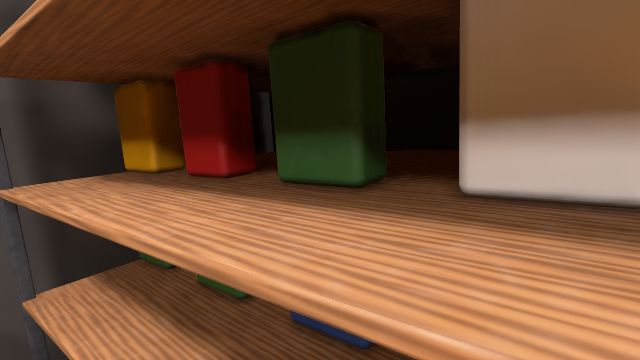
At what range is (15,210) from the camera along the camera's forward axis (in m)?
1.433

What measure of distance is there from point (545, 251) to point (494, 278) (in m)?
0.121

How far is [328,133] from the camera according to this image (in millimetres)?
944

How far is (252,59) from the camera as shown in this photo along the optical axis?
136.2cm

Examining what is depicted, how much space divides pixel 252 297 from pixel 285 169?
2.068 feet

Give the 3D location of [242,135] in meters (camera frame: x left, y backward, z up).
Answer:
(0.308, -1.331, 0.177)

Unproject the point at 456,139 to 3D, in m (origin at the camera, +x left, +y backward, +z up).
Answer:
(-0.769, -1.885, 0.228)

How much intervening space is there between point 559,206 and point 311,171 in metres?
0.610

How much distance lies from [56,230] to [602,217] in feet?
7.200

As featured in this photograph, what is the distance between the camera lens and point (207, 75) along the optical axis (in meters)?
1.233

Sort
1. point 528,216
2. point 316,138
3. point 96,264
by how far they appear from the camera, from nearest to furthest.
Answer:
point 528,216
point 316,138
point 96,264

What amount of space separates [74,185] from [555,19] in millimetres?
1681

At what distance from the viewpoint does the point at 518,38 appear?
25.10 inches

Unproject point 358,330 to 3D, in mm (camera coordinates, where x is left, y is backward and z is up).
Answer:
(-39, -335, -151)

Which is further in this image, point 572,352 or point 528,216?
point 528,216

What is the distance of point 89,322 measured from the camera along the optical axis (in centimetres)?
127.2

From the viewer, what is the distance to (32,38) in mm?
912

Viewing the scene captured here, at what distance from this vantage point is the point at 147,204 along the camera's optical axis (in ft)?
2.990

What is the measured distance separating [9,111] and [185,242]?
5.388 feet

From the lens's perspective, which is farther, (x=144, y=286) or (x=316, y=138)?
(x=144, y=286)

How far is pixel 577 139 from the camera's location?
23.96 inches

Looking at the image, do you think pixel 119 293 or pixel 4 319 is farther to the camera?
pixel 4 319

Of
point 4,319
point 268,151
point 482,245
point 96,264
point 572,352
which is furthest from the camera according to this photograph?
point 268,151
